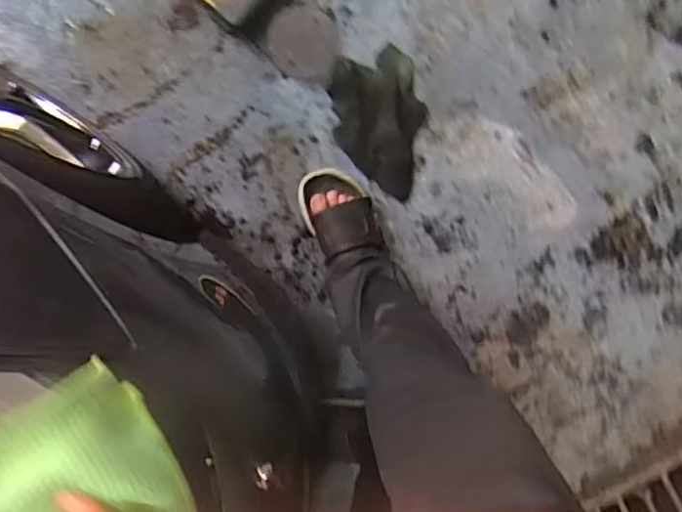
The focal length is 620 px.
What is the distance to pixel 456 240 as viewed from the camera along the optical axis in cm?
112.1

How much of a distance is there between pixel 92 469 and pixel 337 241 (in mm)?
681

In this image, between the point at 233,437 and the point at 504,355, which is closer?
the point at 233,437

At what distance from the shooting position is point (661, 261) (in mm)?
1142

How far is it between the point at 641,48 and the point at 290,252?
68.9 centimetres

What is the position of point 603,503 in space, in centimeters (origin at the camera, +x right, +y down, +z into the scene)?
(49.6, 46.9, 121.6)

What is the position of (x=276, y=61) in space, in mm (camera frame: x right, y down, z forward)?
(-95, -287, 911)

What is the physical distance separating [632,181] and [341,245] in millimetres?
521

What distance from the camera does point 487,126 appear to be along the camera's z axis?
109.1 centimetres

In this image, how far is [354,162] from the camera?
3.555ft

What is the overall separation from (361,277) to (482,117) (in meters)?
0.364

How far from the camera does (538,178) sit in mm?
1112

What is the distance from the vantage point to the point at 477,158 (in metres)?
1.101

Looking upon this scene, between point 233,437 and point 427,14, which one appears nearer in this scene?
point 233,437

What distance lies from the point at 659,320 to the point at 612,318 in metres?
0.082

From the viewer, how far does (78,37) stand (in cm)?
101.7

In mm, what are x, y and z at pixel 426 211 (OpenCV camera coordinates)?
(150, -78, 1109)

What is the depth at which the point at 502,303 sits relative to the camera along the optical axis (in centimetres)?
114.3

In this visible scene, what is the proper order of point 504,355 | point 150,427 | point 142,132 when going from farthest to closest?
point 504,355, point 142,132, point 150,427

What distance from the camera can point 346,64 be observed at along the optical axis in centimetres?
106.4

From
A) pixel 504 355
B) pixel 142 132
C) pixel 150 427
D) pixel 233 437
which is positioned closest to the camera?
pixel 150 427

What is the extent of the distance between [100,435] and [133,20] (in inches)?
32.23

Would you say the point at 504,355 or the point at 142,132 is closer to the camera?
the point at 142,132
